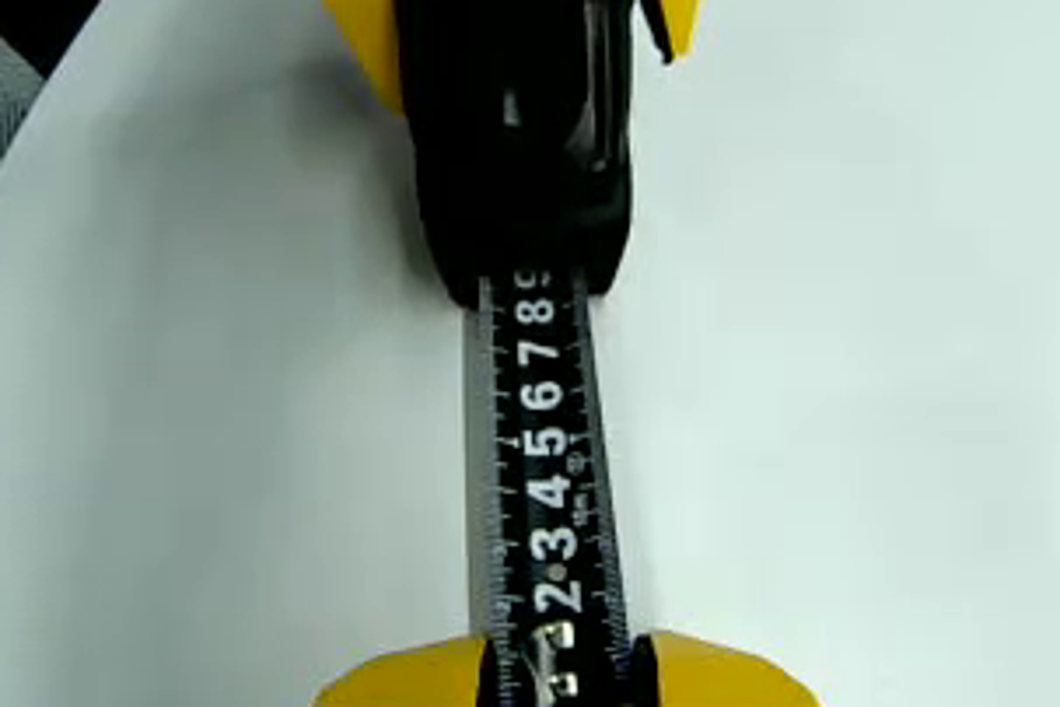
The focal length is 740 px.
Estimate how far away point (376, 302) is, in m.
0.165
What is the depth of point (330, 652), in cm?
12.1
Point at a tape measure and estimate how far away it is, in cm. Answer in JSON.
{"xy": [554, 621], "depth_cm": 11.6}
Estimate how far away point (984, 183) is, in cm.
18.5
